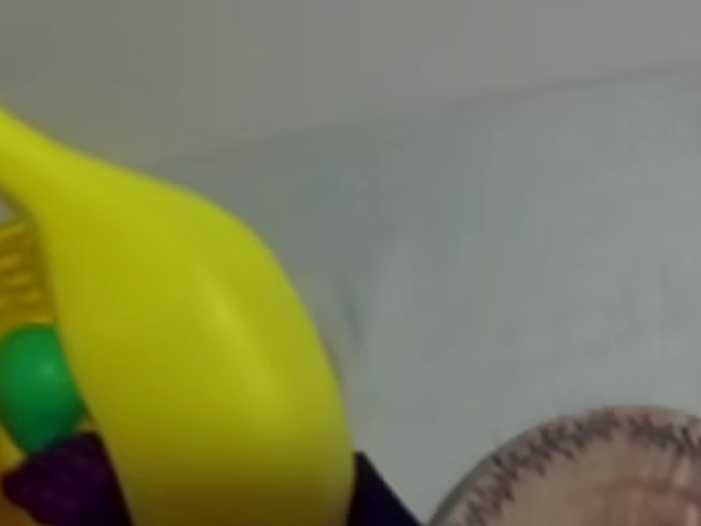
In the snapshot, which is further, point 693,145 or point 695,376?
point 693,145

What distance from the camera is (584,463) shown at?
1.719 ft

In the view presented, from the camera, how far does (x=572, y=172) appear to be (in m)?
0.638

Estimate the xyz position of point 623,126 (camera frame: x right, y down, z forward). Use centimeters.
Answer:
(24.0, -11.5, 66.0)

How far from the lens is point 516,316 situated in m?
0.578

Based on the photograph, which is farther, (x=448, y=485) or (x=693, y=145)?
(x=693, y=145)

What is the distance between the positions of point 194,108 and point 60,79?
0.347 ft

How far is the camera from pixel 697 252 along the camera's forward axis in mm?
604

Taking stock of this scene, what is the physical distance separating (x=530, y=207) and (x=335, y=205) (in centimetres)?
15.5

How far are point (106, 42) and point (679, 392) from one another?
1.559 feet

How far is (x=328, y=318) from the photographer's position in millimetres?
574

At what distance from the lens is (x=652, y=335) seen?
1.880 feet

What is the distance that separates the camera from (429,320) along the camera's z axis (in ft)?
1.888

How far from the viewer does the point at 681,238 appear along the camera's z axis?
2.002ft

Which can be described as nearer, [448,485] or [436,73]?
[448,485]

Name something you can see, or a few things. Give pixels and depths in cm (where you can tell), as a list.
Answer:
- board [640,510]: 51.1 cm
- green fruit [34,384]: 47.4 cm
- yellow banana [186,413]

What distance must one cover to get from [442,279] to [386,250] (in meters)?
0.047

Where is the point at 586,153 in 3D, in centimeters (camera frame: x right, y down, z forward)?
(20.0, -9.0, 64.7)
